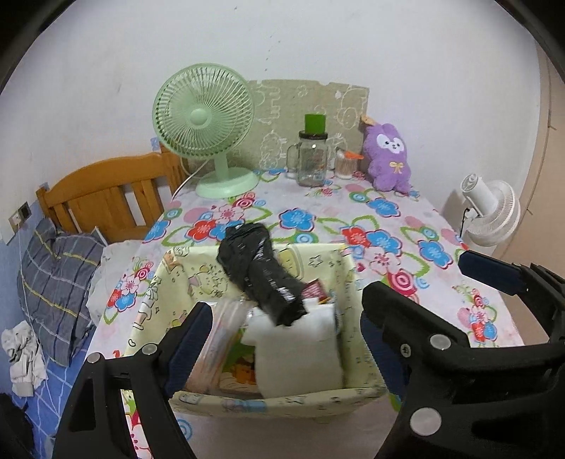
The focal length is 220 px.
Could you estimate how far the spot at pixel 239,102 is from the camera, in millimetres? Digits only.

351

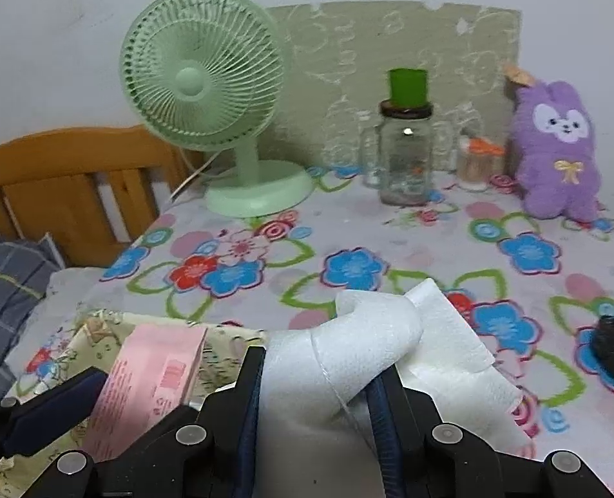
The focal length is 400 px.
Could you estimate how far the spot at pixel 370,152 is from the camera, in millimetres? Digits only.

665

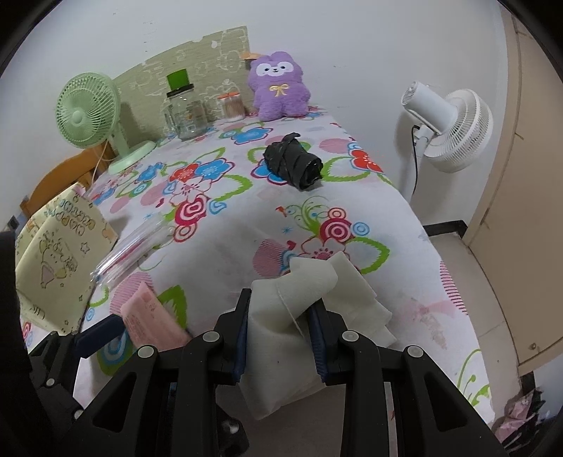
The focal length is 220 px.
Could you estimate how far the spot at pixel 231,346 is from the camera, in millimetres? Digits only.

75

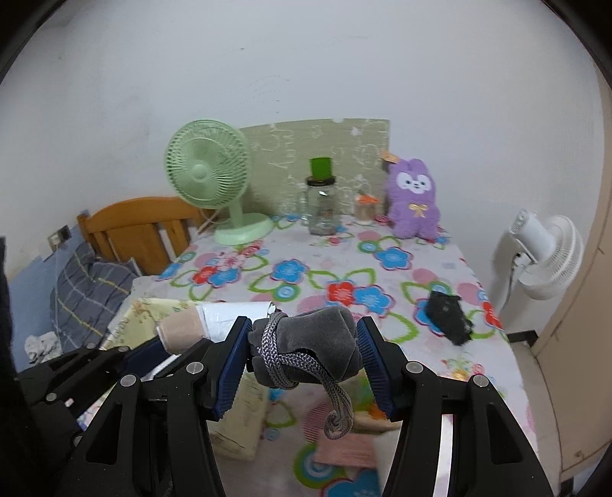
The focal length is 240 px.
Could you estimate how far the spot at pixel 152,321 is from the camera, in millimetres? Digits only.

284

